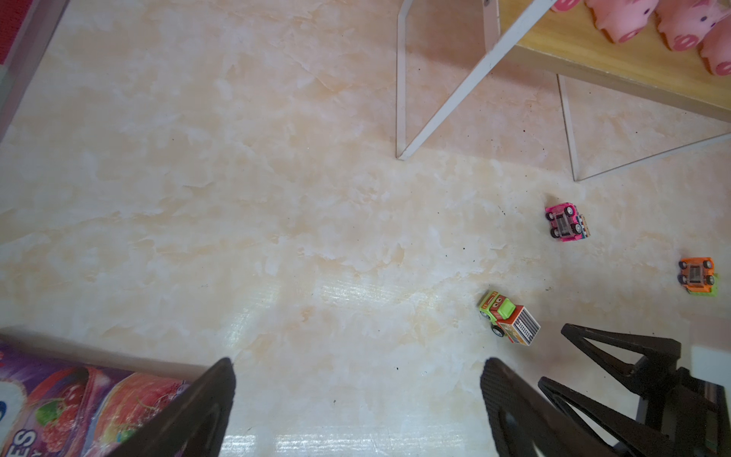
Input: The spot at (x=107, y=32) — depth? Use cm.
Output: 25.8 cm.
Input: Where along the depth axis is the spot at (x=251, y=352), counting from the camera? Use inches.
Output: 9.2 in.
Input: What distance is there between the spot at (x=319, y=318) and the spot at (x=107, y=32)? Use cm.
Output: 34.5 cm.
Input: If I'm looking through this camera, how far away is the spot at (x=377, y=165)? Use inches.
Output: 12.0 in.
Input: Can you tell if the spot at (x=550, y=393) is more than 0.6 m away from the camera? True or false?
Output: False.
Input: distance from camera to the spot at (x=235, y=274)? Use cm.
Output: 24.3 cm.
